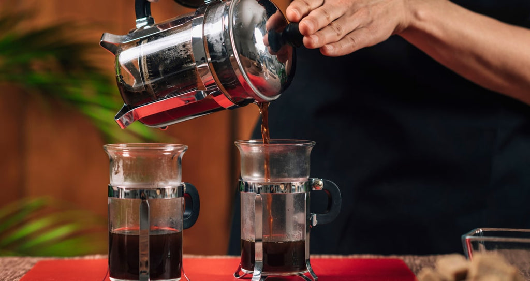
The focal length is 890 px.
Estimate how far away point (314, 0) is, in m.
0.778
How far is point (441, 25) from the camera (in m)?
0.915
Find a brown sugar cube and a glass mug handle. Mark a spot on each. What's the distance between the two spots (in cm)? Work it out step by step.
Brown sugar cube: pixel (453, 267), depth ≈ 59.4 cm
Glass mug handle: pixel (330, 201), depth ≈ 83.2 cm
Gap in the image plane ≈ 6.9 cm
Depth gap = 83.2 - 59.4 = 23.8 cm
Straight-line distance = √(gap in the image plane² + depth gap²) = √(6.9² + 23.8²) = 24.8 cm
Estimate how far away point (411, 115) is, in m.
1.037
